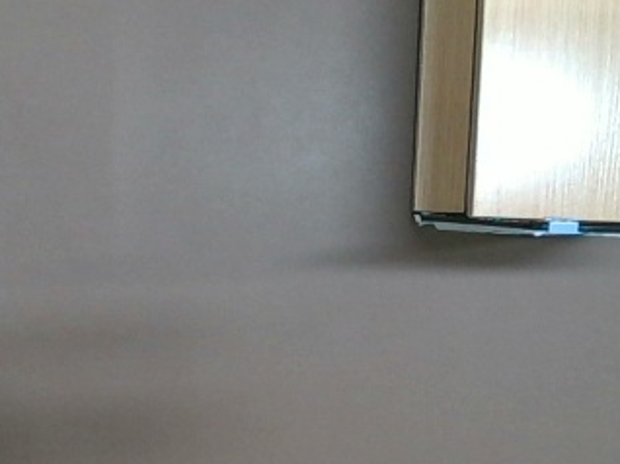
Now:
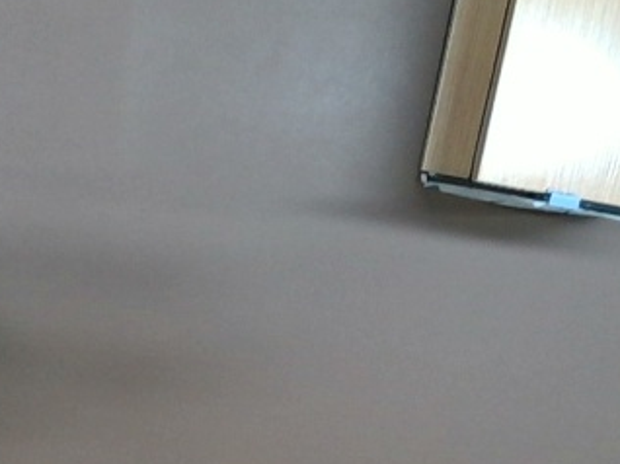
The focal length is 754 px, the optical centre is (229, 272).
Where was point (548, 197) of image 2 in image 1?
[547, 226]
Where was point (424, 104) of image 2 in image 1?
[406, 148]
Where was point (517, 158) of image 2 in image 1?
[507, 187]
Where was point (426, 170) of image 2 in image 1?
[418, 211]
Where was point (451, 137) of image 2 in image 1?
[438, 175]
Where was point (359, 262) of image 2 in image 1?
[366, 309]
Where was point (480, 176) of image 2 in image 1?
[475, 210]
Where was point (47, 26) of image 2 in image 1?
[32, 124]
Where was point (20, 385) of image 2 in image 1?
out of view
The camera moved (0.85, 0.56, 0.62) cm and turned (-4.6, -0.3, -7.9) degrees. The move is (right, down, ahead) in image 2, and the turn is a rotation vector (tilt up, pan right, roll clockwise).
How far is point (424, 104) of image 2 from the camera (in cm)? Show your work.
Match in image 1: (406, 148)
Lens distortion: small
Corrected for the turn = (406, 148) rotated by (4.6, 0.3, 7.9) degrees = (433, 111)
Disparity in x = 433 − 424 = 9 px, too small to triangulate
Estimated depth ≈ 60.8 cm
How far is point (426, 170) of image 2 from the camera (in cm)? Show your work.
Match in image 1: (418, 211)
Lens distortion: small
Corrected for the turn = (418, 211) rotated by (4.6, 0.3, 7.9) degrees = (435, 177)
Disparity in x = 435 − 426 = 9 px, too small to triangulate
Estimated depth ≈ 60.1 cm
